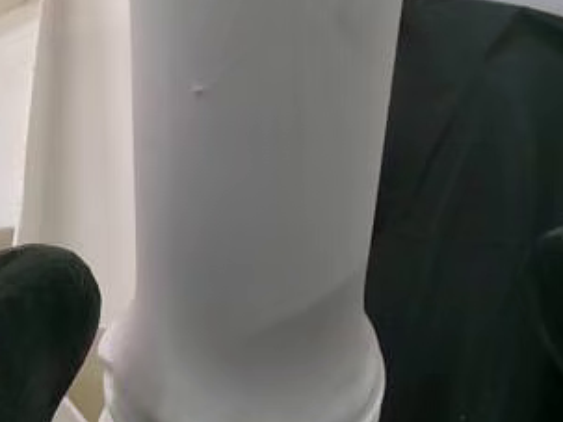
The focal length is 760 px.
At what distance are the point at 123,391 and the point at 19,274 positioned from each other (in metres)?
0.04

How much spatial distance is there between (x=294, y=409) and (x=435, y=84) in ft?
0.90

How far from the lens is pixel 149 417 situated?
0.11 meters

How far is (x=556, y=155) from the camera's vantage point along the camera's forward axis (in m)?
0.31

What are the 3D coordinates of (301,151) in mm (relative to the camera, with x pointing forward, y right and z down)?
(88, 2, -7)

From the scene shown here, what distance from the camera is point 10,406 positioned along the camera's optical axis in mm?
72

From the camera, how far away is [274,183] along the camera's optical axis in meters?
0.09

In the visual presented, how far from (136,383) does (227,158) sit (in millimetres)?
42

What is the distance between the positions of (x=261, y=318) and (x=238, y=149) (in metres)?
0.03

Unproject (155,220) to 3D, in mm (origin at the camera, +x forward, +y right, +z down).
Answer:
(102, -17, 1)

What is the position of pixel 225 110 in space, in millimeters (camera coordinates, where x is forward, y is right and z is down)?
(86, -7, -12)

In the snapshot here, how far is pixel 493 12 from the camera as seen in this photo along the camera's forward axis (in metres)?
0.47

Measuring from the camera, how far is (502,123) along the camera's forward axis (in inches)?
12.85

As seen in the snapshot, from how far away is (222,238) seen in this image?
9.6cm

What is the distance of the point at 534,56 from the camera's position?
40.3 cm

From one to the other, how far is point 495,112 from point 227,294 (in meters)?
0.26

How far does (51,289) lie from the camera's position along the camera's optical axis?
0.09m
